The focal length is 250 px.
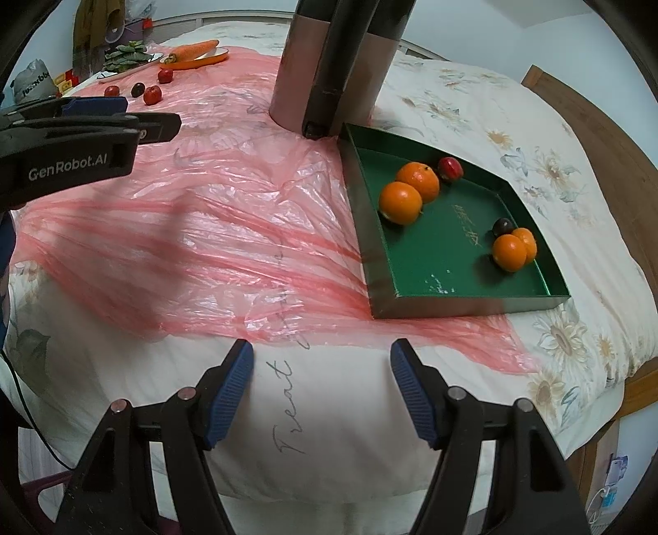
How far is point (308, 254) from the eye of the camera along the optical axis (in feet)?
0.530

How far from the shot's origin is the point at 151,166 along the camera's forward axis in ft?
0.587

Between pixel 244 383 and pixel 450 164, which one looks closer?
pixel 244 383

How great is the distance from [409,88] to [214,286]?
68.2cm

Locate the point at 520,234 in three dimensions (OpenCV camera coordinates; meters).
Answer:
(0.235, -0.049, 0.229)

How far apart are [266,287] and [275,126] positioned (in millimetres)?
232

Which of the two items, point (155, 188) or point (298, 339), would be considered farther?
point (155, 188)

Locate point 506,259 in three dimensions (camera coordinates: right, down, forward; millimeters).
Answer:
(192, -17, 211)

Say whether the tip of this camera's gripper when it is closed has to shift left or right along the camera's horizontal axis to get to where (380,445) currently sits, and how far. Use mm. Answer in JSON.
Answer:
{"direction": "right", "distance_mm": 31}

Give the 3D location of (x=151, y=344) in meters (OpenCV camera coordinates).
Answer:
(-0.095, 0.039, 0.115)

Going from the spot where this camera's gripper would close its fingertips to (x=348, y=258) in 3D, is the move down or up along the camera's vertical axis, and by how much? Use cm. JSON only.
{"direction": "up", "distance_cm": 4.9}

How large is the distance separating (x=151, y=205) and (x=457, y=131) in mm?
555

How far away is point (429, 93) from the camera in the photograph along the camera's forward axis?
1.752 feet

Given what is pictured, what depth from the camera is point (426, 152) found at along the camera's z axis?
11.16 inches

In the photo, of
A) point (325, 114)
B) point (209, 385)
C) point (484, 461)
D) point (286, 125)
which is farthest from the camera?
point (286, 125)

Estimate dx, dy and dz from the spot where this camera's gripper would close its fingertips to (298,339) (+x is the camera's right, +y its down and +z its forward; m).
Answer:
(-0.013, -0.003, 0.002)

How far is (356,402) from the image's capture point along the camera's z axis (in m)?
0.121

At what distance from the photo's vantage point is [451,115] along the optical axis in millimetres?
473

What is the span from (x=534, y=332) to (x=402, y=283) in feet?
0.593

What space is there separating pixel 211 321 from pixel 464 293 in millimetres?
200

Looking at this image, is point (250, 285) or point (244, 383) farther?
point (250, 285)

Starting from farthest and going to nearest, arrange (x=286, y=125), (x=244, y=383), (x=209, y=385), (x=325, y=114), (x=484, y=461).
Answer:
(x=286, y=125) > (x=325, y=114) > (x=484, y=461) > (x=244, y=383) > (x=209, y=385)

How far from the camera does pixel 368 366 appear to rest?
13.2 cm

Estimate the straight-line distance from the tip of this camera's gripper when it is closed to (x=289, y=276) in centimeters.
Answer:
4.6

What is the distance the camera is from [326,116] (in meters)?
0.261

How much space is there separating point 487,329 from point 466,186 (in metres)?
0.226

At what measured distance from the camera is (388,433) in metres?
0.116
